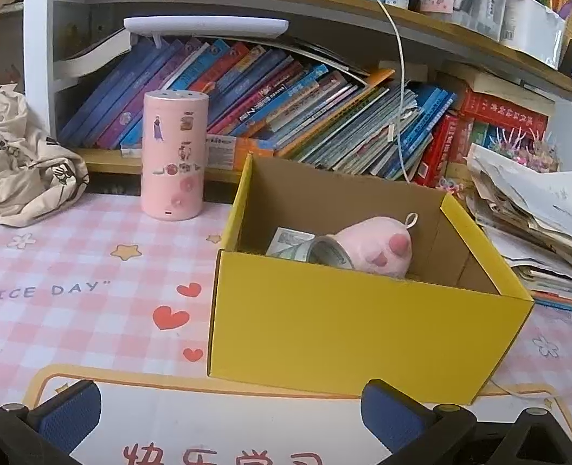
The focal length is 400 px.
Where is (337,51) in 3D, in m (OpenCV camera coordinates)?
(0.100, -0.326, 0.677)

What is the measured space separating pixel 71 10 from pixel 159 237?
45.2cm

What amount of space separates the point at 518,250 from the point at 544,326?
110 mm

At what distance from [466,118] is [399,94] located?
0.143 metres

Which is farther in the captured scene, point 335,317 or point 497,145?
point 497,145

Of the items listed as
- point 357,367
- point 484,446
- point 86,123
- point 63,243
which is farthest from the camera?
point 86,123

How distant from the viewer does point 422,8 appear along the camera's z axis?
21.96 inches

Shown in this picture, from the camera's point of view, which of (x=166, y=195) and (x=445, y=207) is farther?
(x=166, y=195)

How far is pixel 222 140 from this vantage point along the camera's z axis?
2.000ft

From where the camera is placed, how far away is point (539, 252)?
0.518 m

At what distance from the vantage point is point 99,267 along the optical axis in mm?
408

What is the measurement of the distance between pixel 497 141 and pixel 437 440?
744 millimetres

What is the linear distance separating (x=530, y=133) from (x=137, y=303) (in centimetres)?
74.9

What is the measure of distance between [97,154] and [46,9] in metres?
0.259

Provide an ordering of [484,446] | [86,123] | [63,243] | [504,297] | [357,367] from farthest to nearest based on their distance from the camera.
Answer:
[86,123] → [63,243] → [357,367] → [504,297] → [484,446]

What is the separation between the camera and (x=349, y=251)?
42.6 cm

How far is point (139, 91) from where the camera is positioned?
59.7 centimetres

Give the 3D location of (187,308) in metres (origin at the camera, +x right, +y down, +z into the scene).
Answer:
(-0.094, 0.072, 0.376)

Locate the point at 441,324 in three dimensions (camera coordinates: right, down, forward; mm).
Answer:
(115, 63, 277)

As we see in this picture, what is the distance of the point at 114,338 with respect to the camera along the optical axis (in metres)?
0.322

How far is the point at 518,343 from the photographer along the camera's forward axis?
0.422 meters

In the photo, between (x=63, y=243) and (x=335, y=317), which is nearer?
(x=335, y=317)

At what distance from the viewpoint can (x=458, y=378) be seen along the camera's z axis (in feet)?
1.005
